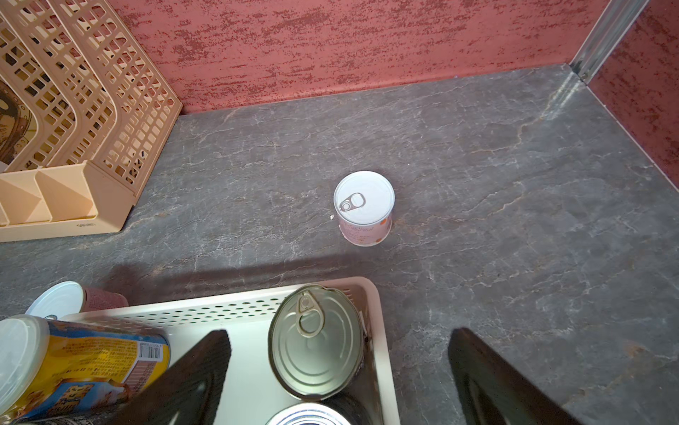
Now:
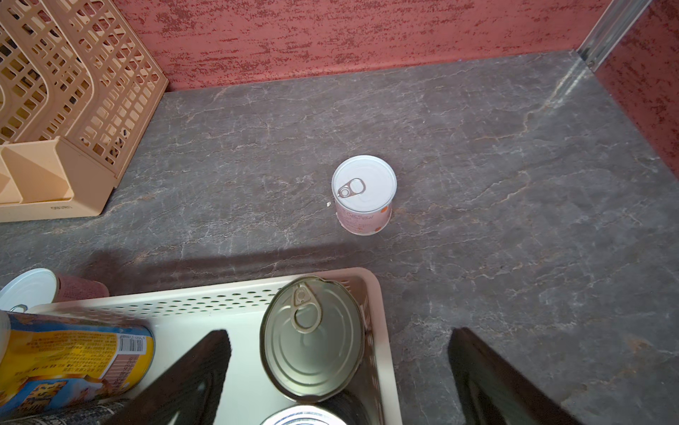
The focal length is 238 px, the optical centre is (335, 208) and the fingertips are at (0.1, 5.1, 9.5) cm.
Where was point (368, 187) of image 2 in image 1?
[368, 201]
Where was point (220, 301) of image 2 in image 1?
[231, 310]
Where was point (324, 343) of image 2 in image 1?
[326, 346]
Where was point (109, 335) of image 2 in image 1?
[130, 343]
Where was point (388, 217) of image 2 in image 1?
[387, 229]
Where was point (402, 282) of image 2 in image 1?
[403, 290]
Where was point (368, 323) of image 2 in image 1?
[368, 329]
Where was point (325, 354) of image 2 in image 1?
[328, 356]
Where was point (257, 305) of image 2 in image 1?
[265, 314]
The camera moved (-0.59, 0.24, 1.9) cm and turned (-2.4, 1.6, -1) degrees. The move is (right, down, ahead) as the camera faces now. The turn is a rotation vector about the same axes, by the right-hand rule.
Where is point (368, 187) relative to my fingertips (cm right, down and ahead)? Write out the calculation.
Same point in image 1: (368, 201)
Lens distortion: small
Without the rotation = (368, 201) rotated by (2.4, -1.6, 1) degrees = (362, 192)
Parallax in x = 362 - 368 = -6 px, too small to triangulate
Estimated depth ≈ 27.5 cm
Right of the camera ≈ 3.8 cm
Down from the camera ≈ -2.2 cm
Offset = (right, down, depth) - fingertips = (3.8, -2.2, 27.5) - (0.1, 5.1, 9.5) = (3.7, -7.3, 18.0) cm
Between the fingers? no
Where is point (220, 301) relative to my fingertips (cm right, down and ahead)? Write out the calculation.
Same point in image 1: (231, 310)
Lens distortion: small
Without the rotation = (231, 310) rotated by (2.4, -1.6, 1) degrees = (223, 298)
Parallax in x = 223 - 220 = 3 px, too small to triangulate
Estimated depth ≈ 24.1 cm
Right of the camera ≈ -11.6 cm
Down from the camera ≈ 8.8 cm
Offset = (right, down, depth) - fingertips = (-11.6, 8.8, 24.1) - (0.1, 5.1, 9.5) = (-11.7, 3.7, 14.6) cm
Between the fingers? no
